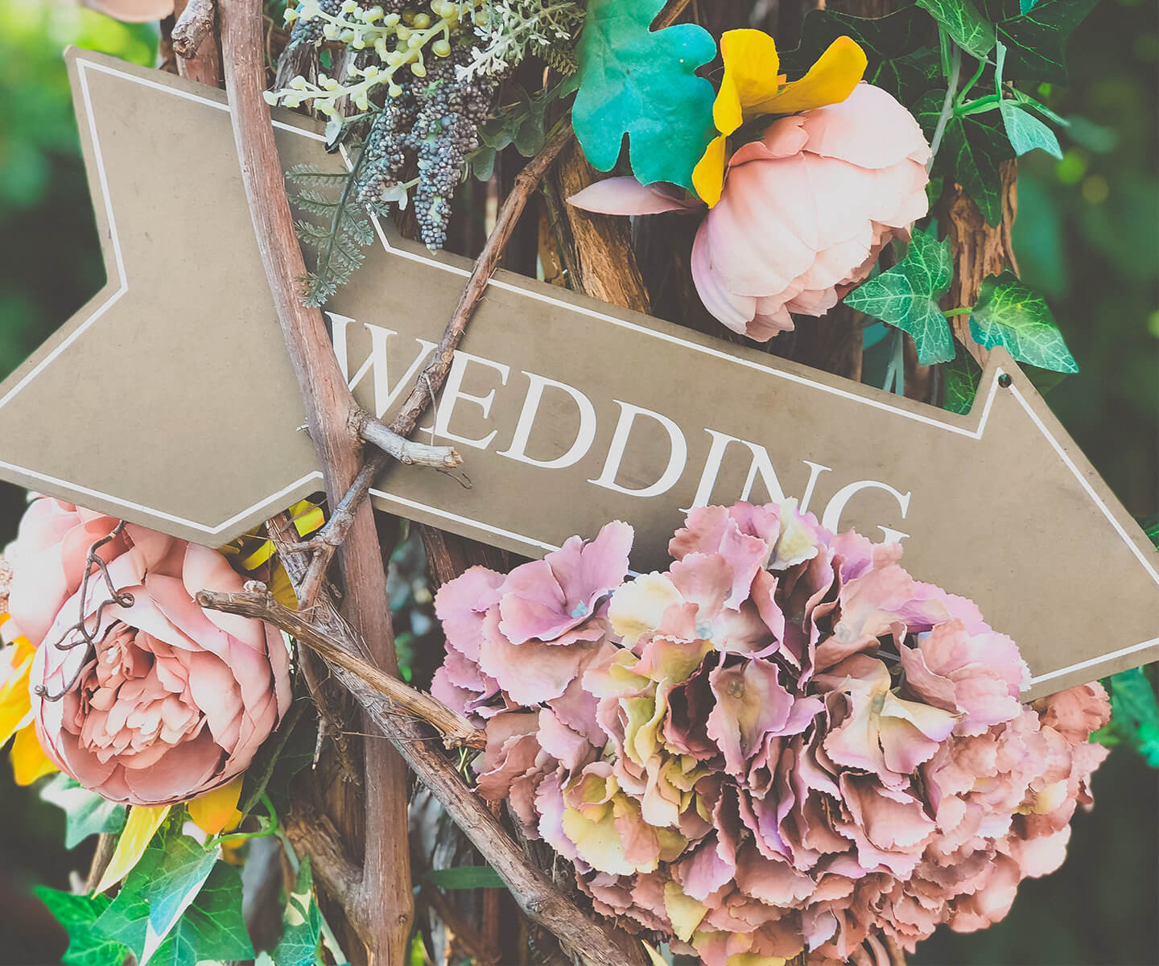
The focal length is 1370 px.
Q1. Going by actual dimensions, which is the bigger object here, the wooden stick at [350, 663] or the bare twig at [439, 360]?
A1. the bare twig

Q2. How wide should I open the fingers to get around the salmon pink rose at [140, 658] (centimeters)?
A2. 9.7 centimeters

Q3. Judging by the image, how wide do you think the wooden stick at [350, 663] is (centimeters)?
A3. 0.9 centimeters

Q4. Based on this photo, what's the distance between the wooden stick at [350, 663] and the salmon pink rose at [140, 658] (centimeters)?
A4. 6.8 centimeters

